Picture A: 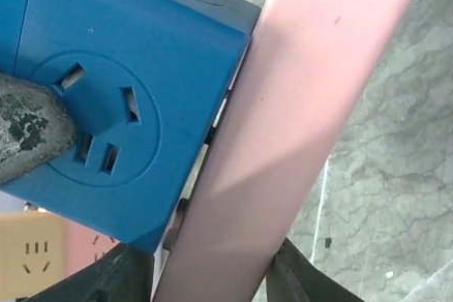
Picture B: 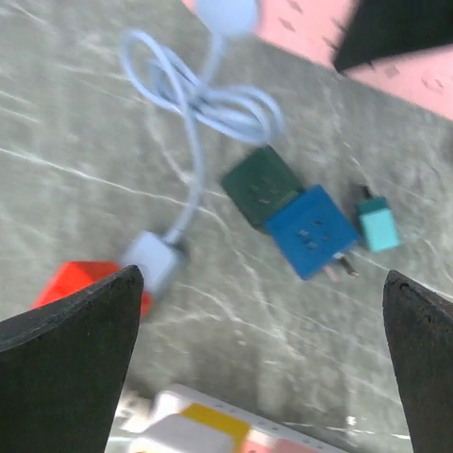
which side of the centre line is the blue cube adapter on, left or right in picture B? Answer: right
